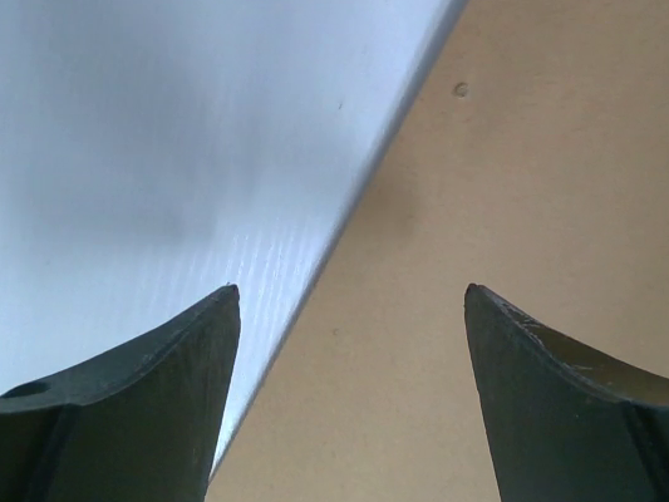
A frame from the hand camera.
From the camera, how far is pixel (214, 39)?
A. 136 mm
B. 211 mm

A

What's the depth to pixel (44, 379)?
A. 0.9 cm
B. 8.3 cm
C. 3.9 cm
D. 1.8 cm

B

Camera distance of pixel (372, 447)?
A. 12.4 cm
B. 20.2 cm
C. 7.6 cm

B

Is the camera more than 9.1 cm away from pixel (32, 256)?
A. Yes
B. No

A

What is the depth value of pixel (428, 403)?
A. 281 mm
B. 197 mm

B

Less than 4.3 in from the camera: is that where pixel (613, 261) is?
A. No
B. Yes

A

